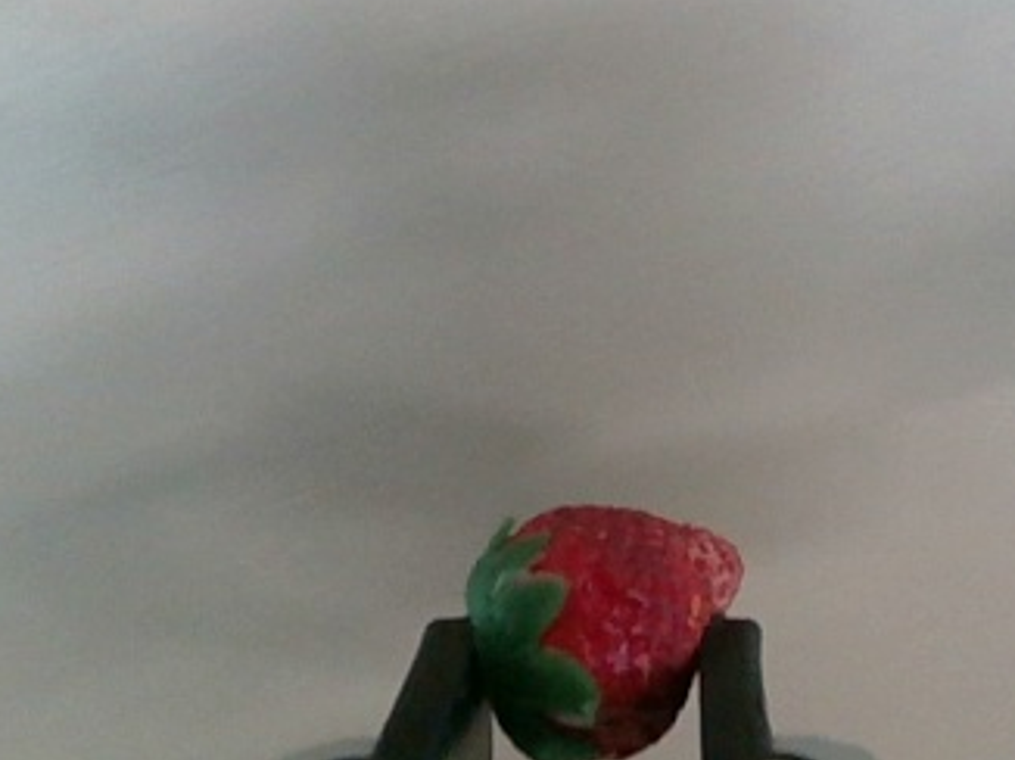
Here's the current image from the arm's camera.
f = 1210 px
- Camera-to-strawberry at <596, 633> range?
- 0.142 m.
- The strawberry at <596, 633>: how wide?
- 0.031 m.
